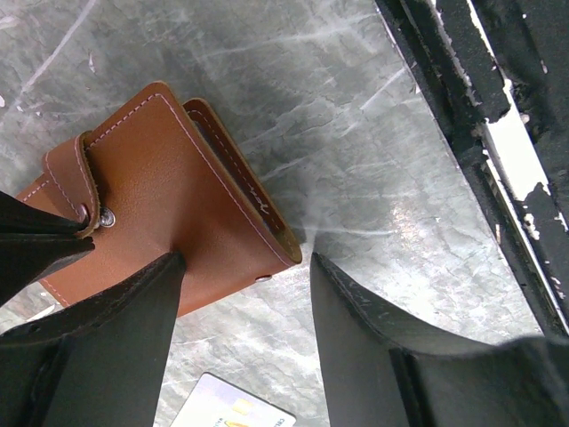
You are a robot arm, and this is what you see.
### From the camera's viewpoint, is the surface at (266, 192) closer in than the surface at (432, 350)?
No

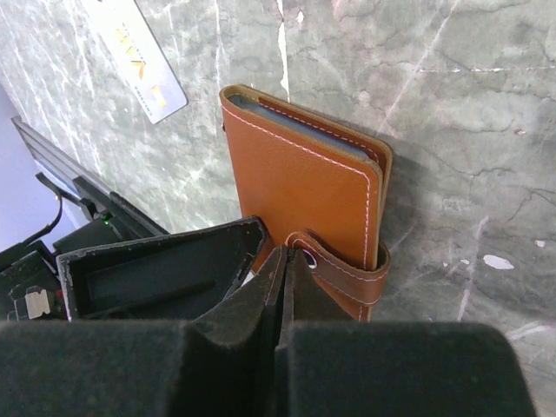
### From the camera's viewpoint, is the surface at (146, 286) closer in than the surface at (486, 174)?
No

